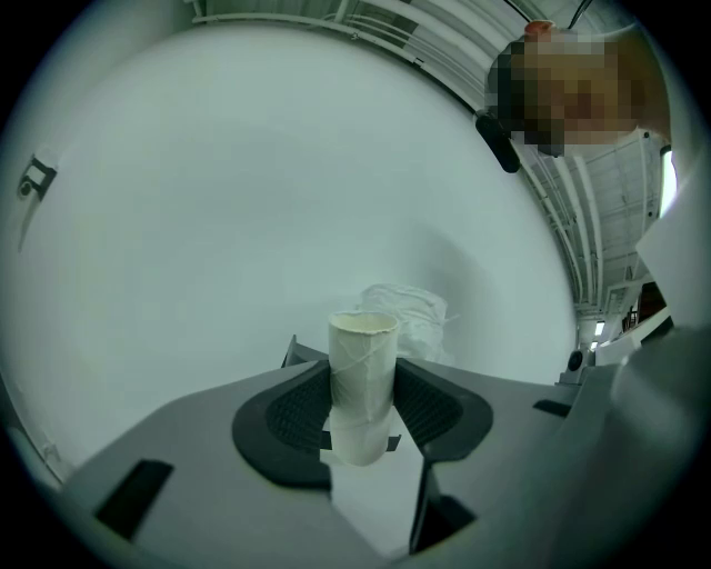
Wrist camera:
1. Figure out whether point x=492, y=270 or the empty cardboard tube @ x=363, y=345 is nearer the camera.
The empty cardboard tube @ x=363, y=345 is closer.
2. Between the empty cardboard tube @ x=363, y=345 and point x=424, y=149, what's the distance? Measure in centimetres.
53.9 cm or so.
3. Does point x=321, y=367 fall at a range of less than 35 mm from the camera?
no
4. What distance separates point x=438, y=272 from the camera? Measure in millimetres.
Roughly 312 mm.
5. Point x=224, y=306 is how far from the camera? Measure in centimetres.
The camera is 17.4 cm from point x=224, y=306.
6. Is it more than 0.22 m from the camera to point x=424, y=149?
yes
